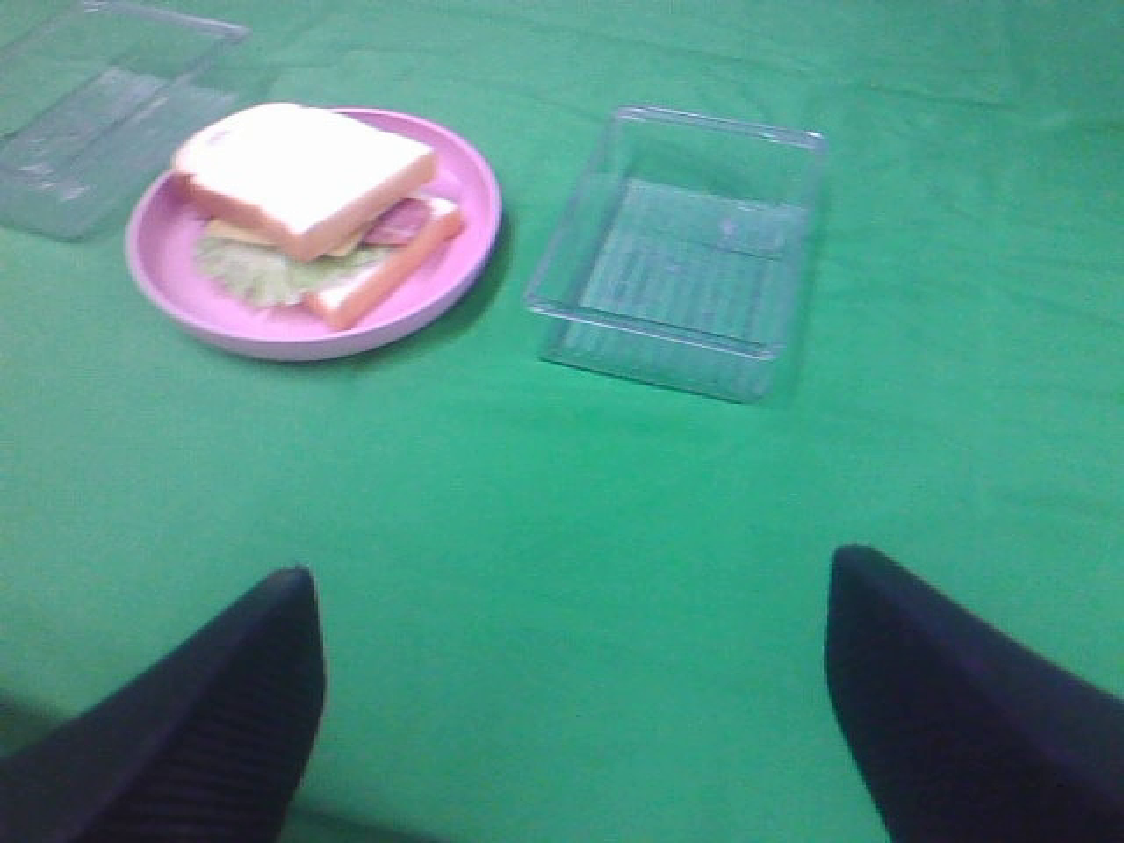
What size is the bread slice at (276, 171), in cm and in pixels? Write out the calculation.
Physical size ≈ 12.6 cm
Endpoints: (188, 140), (384, 210)
Size in the image = √((384 − 188)² + (210 − 140)²) = 208 px
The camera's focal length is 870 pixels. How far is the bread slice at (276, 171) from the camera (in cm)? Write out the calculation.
Depth = focal length × physical size ÷ size in the image = 870 × 12.6 ÷ 208 = 52.7 cm
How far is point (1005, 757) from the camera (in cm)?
7.8
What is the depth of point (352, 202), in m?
0.482
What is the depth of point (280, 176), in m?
0.491
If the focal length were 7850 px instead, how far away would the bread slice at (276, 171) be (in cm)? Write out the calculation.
Depth = focal length × physical size ÷ size in the image = 7850 × 12.6 ÷ 208 = 475.5 cm
